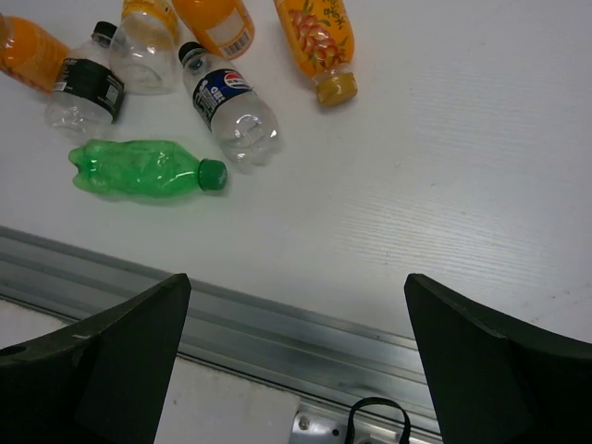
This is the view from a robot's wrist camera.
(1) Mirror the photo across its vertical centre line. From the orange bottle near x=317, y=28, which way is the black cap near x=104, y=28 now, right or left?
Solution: right
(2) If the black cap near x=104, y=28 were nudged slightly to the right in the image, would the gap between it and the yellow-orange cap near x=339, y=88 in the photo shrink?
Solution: yes
